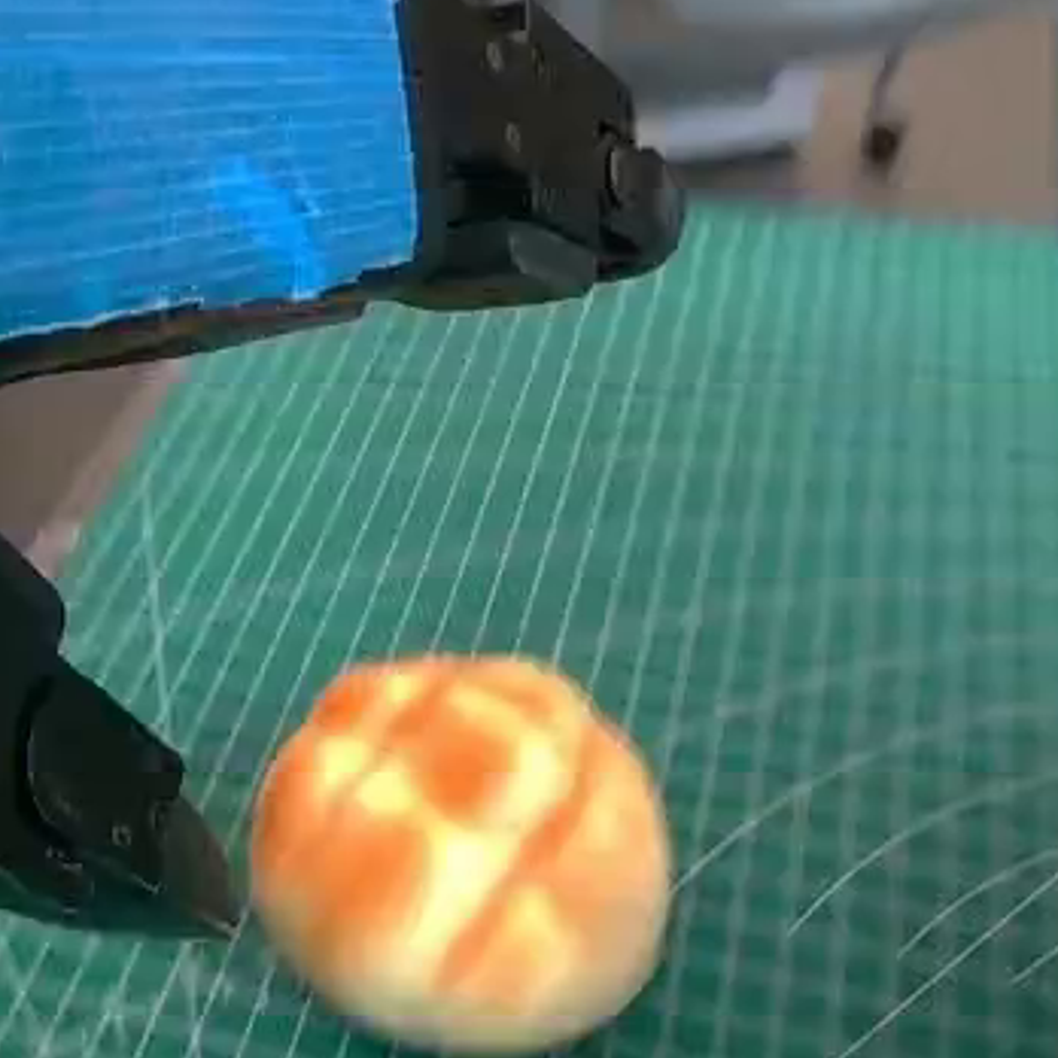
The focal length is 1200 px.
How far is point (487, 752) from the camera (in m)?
0.21
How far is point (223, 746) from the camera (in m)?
0.27
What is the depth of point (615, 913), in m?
0.20
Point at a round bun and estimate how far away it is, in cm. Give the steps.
Position in the image: (463, 852)
Edges: (250, 855), (670, 855)
Size in pixels = 670 - 250 = 420 px
Physical size ~ 7.5 cm
Depth = focal length * physical size / size in pixels = 1200 * 7.5 / 420 = 21.4 cm
